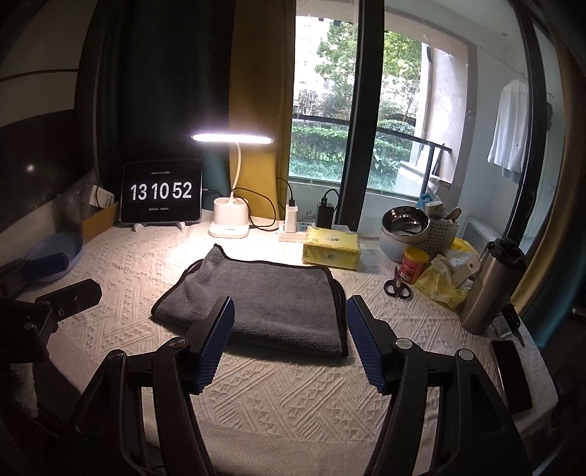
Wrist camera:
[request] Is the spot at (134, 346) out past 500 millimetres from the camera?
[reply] No
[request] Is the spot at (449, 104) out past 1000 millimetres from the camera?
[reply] Yes
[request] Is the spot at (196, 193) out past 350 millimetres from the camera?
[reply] Yes
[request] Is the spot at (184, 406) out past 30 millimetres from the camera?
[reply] Yes
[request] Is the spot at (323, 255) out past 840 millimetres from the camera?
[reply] No
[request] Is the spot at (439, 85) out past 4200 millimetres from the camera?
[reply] No
